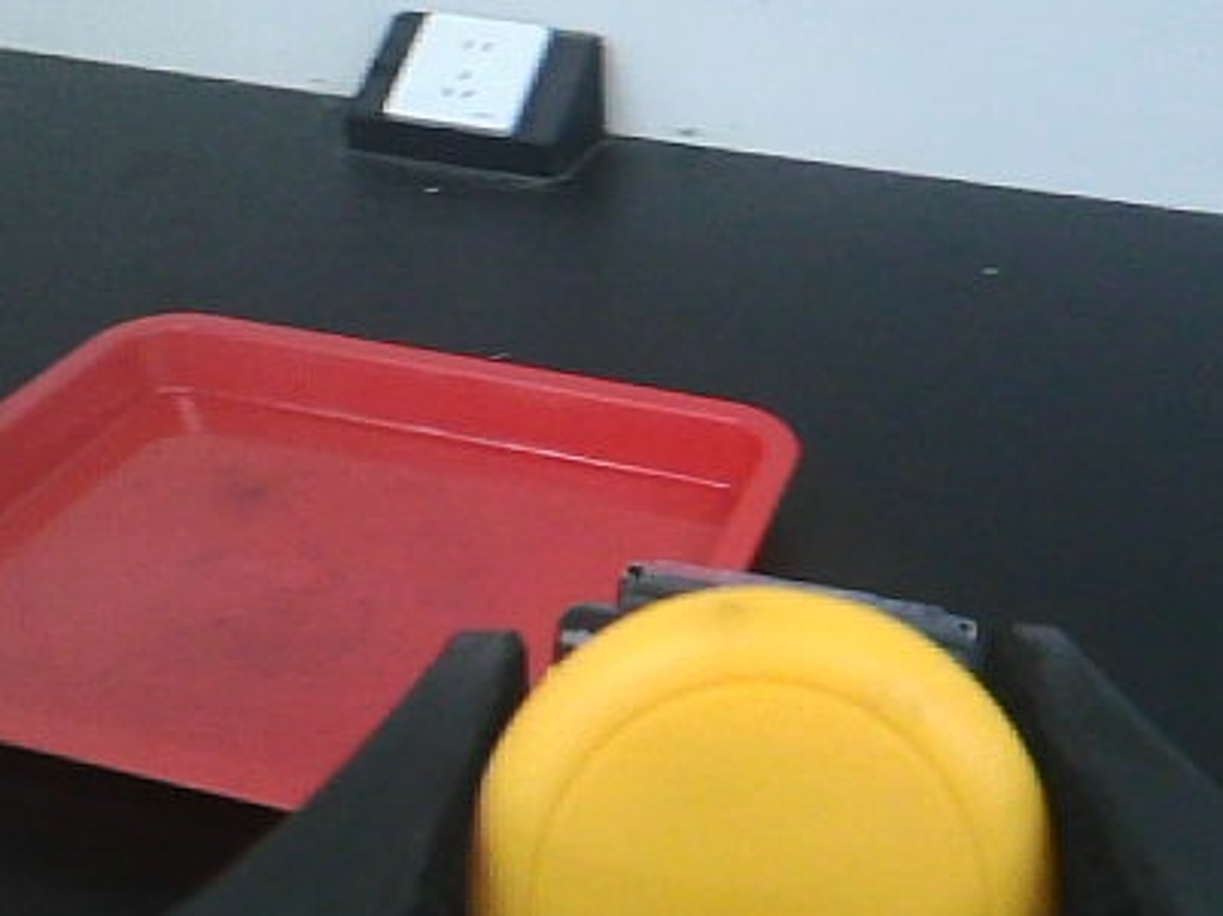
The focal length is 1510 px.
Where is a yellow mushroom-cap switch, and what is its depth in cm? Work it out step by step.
Pixel: (765, 877)
Endpoints: (476, 865), (1051, 865)
Size in the image = 1051 - 476 = 575 px
Real size ≈ 3.8 cm
Distance from the camera = focal length * real size / size in the image = 1510 * 3.8 / 575 = 10.0 cm
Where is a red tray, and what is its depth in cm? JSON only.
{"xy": [196, 552], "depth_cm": 60.9}
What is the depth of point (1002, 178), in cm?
97.4
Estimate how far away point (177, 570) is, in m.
0.597
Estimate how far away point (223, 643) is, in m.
0.561
